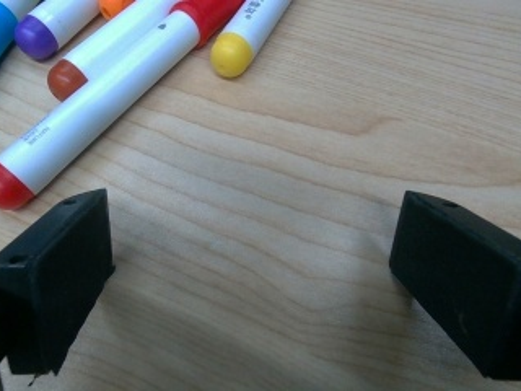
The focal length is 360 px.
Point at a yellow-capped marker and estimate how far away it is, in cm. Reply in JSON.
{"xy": [238, 44], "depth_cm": 12.5}
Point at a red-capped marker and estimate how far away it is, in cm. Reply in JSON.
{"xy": [18, 175], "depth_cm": 10.2}
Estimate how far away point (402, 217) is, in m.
0.086
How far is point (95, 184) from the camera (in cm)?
11.5
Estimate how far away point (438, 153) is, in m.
0.119
